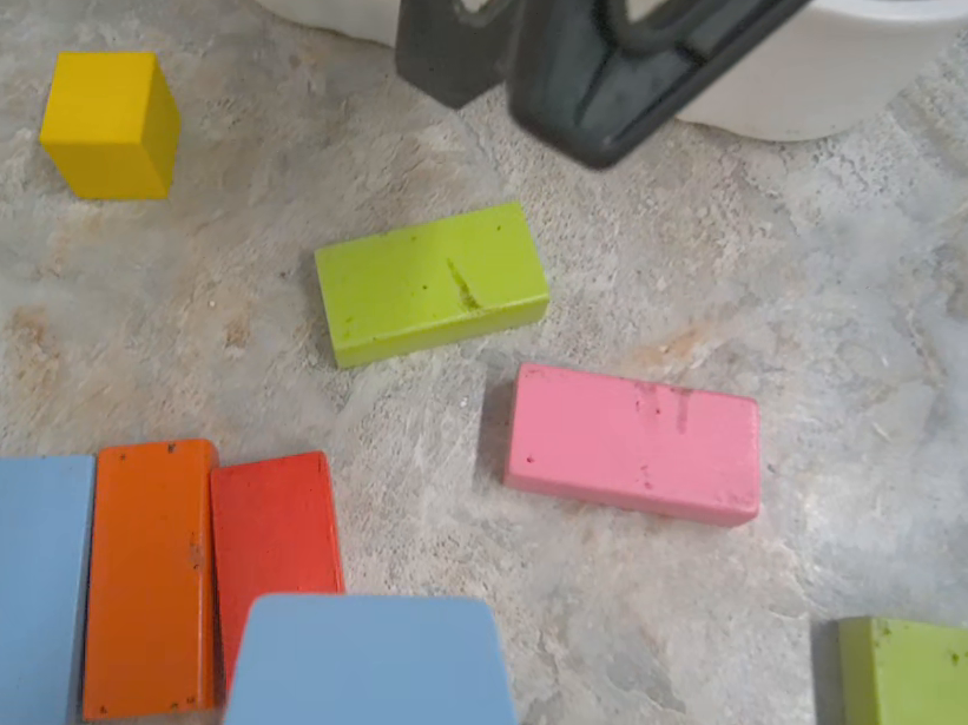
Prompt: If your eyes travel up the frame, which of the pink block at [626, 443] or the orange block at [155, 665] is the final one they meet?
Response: The pink block

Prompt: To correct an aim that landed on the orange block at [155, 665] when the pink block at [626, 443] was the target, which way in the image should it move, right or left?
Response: Right

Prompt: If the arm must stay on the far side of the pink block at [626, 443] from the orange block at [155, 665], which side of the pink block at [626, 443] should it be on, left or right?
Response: Right

